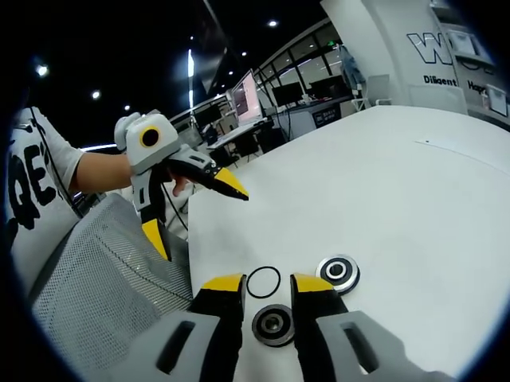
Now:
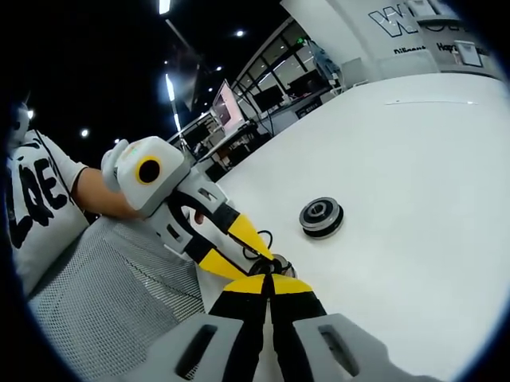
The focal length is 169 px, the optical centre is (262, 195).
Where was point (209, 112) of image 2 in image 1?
[225, 95]
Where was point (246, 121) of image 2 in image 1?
[264, 117]
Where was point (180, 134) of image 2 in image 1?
[191, 111]
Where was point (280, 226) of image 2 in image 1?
[290, 266]
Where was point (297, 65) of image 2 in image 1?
[322, 67]
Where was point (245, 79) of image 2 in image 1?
[268, 70]
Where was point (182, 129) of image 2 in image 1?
[194, 106]
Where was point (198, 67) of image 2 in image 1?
[226, 51]
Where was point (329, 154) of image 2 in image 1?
[352, 188]
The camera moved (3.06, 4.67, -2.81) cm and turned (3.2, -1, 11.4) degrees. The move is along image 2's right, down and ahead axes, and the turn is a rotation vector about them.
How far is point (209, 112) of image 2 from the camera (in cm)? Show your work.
In image 1: (225, 95)
Lens distortion: too large to triangulate
Depth by eye ~ 426.4 cm
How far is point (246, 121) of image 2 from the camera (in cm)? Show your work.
In image 1: (264, 117)
Lens distortion: too large to triangulate
Depth by eye ~ 72.1 cm
